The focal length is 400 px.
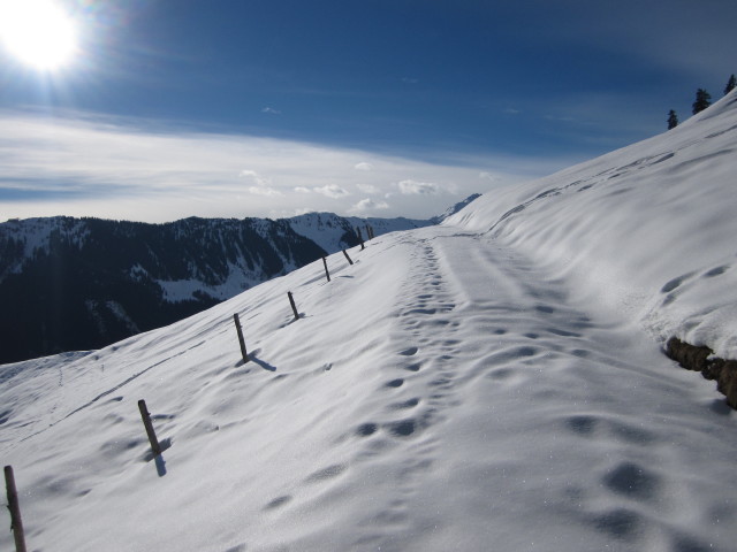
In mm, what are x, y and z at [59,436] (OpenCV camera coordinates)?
(-12028, 6249, 15445)

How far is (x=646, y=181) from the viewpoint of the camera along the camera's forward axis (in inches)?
620

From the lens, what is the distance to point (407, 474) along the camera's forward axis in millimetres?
4262

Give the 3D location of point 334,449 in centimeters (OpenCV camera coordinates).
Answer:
(-45, 229, 524)

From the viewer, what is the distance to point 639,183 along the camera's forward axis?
52.1 ft

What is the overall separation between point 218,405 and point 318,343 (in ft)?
10.9

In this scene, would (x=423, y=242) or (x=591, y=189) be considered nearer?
(x=591, y=189)

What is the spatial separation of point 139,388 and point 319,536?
16.7 m

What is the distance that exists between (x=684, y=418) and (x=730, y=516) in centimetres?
203

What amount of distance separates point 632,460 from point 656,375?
313 cm

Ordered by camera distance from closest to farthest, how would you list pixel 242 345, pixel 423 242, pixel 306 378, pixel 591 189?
1. pixel 306 378
2. pixel 242 345
3. pixel 591 189
4. pixel 423 242

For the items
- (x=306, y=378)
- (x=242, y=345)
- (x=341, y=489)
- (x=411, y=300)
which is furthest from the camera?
(x=242, y=345)

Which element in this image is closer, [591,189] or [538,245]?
[538,245]

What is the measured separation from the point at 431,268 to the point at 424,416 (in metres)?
11.9

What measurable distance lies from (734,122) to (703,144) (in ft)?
18.8

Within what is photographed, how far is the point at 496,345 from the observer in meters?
7.67

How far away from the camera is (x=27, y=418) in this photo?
2439cm

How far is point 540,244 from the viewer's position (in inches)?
683

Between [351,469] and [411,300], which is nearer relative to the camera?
[351,469]

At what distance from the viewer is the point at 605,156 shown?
116ft

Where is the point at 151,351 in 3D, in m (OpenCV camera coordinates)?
(-15.69, 5.45, 28.70)

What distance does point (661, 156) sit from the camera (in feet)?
66.3

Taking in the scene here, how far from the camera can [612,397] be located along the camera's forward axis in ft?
18.0
